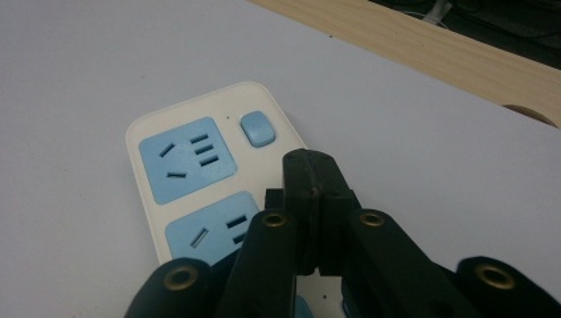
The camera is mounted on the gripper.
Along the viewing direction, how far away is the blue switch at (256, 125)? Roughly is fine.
13 centimeters
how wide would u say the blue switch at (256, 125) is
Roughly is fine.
1 centimeter
